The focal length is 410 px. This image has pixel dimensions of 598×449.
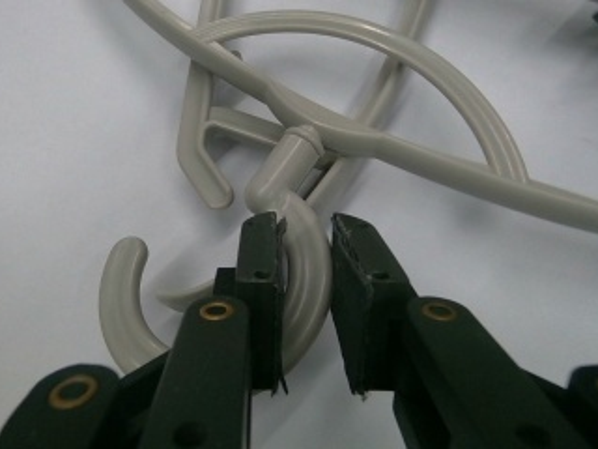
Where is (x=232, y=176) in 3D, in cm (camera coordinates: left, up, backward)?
(2.5, 1.8, -14.8)

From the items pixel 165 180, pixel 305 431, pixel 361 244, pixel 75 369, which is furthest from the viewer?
pixel 165 180

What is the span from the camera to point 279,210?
3.99 inches

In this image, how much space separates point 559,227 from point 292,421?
0.105 metres

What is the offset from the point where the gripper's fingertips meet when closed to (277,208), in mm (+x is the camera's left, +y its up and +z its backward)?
(5, 11, 12)

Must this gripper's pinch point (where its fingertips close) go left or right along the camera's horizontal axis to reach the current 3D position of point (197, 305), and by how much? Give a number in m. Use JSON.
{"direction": "left", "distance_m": 0.018}

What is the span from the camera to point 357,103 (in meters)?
0.157

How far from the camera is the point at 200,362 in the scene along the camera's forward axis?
0.190 feet

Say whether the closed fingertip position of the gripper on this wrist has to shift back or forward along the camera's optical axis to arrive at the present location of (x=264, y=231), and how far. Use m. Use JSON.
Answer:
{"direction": "back", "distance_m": 0.024}

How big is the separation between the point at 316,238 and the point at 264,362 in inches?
1.25

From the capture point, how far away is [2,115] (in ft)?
0.527

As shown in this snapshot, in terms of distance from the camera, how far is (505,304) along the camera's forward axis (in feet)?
0.429

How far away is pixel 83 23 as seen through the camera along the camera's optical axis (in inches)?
6.95

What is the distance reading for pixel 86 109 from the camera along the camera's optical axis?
160mm

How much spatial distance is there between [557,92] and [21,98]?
214 mm

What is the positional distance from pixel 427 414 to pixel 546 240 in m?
0.096

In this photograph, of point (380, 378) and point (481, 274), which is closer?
point (380, 378)

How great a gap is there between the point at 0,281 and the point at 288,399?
11.0 cm

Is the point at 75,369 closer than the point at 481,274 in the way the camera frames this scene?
Yes

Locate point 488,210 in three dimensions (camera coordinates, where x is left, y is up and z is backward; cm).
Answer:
(-6.3, 0.5, -14.1)

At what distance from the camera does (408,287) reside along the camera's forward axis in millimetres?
75

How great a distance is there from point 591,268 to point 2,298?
196mm

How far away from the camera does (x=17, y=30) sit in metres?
0.176

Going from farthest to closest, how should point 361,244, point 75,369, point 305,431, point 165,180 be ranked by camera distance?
point 165,180 > point 305,431 > point 361,244 > point 75,369

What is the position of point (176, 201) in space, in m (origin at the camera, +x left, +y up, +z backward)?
(0.045, 0.009, -0.145)

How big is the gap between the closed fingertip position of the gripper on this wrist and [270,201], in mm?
19

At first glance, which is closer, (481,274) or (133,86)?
(481,274)
